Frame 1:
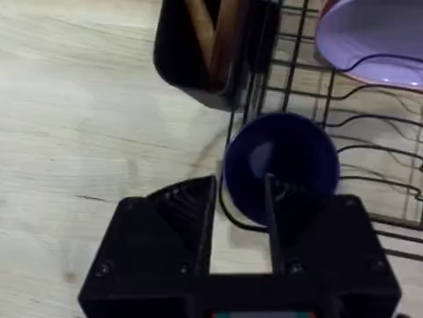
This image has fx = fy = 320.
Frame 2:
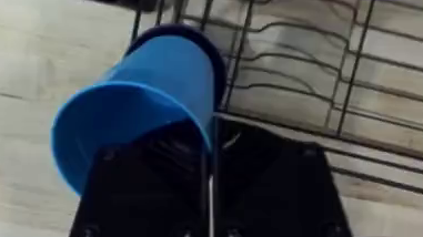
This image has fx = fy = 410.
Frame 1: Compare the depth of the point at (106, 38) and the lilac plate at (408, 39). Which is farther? The point at (106, 38) is deeper.
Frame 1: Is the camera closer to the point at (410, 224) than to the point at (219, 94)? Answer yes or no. No
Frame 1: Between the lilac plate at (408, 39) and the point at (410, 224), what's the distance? I'd say 179 millimetres.
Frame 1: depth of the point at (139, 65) I'd estimate 347 millimetres.
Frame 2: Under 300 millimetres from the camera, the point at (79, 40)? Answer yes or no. No
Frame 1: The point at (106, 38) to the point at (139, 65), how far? Straight line: 46 millimetres.
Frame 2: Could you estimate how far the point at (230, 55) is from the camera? 401 millimetres or so.
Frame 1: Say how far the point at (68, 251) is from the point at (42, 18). 251 millimetres
